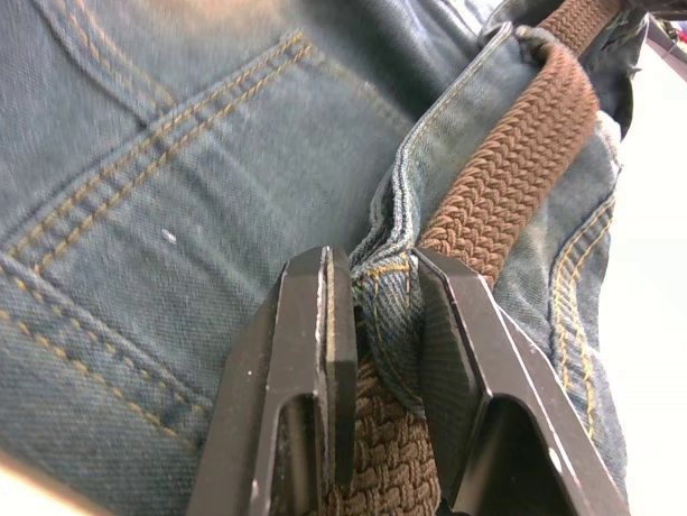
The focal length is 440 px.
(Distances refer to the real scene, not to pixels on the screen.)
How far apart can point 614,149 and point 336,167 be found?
0.117m

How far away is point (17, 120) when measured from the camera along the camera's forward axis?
96 mm

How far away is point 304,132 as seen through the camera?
14.5 centimetres

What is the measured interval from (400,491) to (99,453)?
5.3 centimetres

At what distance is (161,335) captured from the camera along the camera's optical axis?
0.284 ft

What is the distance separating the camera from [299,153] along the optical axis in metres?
0.138

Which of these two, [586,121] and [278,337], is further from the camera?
[586,121]

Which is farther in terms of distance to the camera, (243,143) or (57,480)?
(243,143)

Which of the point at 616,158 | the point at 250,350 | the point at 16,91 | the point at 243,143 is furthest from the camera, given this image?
the point at 616,158

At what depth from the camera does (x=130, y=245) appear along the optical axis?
0.305ft

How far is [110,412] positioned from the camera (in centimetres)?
7.5

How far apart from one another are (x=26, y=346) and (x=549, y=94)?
16.2 cm

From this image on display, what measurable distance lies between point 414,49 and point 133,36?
0.108m

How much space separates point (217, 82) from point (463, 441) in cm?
12.3

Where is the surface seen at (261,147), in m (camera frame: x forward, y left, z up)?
(0.131, 0.025, 0.033)

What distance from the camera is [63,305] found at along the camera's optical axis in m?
0.079

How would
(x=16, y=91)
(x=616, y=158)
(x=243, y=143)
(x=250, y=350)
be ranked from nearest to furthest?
(x=250, y=350) < (x=16, y=91) < (x=243, y=143) < (x=616, y=158)

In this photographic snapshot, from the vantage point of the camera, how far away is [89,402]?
7.5 cm

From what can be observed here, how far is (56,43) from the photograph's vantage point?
112 mm

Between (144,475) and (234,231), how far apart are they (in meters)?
0.057

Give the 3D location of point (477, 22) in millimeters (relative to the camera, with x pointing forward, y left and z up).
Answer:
(216, -66, 116)

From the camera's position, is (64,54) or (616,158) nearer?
(64,54)

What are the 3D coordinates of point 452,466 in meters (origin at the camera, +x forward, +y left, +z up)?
(0.067, -0.016, -0.032)
